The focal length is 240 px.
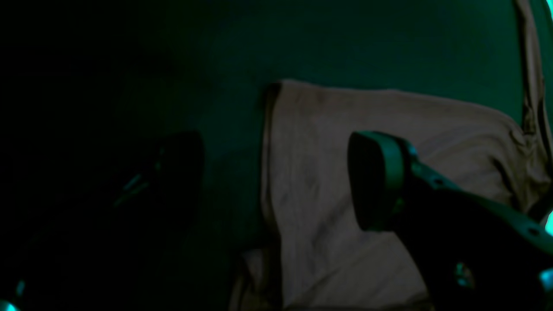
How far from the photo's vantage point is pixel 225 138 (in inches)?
5.81

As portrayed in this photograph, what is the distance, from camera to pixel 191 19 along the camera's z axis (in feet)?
0.440

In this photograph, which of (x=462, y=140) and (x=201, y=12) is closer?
(x=201, y=12)

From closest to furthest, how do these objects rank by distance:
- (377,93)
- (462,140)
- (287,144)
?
(287,144)
(377,93)
(462,140)

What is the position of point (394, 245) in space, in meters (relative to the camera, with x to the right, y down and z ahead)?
(0.113, 0.086, 0.232)

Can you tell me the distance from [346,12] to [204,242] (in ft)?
0.651

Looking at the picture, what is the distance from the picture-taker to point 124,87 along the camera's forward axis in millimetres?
122

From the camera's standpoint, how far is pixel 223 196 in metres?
0.148

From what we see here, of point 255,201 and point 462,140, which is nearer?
point 255,201

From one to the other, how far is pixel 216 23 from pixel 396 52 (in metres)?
0.163

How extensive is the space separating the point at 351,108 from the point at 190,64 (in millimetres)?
126

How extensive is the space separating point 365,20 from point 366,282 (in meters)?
0.231

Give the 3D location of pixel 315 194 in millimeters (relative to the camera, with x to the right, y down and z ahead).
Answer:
(27, 28, 180)

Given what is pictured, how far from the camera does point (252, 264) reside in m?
0.158

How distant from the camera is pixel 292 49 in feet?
0.541

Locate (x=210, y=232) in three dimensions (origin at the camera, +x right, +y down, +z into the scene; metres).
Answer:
(-0.043, 0.046, 0.145)

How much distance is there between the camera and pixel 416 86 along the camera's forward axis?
232mm

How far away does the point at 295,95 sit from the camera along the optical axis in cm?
16.8

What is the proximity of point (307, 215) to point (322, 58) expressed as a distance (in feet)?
0.389

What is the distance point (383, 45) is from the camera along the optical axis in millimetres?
206

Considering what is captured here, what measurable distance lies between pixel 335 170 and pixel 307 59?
0.088 metres

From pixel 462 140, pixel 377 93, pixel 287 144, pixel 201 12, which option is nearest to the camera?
pixel 201 12

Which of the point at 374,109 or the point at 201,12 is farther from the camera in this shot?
the point at 374,109
